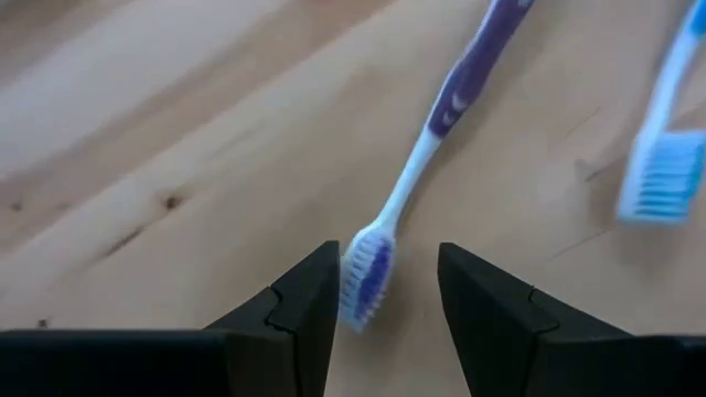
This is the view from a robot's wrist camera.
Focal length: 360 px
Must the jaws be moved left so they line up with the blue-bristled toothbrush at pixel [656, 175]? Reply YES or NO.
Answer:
NO
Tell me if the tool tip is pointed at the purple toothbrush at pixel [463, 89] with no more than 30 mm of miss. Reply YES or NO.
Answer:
NO
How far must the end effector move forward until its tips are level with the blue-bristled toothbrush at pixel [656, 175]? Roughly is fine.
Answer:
9 mm
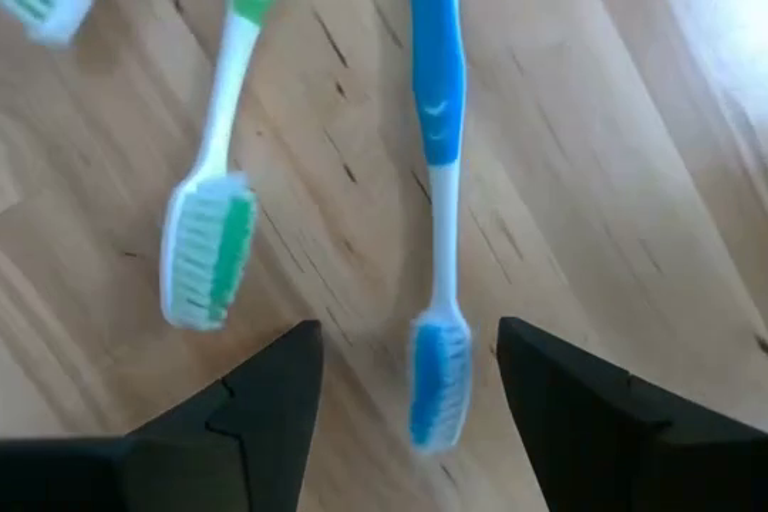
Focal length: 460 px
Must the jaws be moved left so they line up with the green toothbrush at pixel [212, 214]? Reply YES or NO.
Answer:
YES
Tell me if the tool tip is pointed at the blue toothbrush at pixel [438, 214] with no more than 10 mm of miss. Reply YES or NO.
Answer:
NO
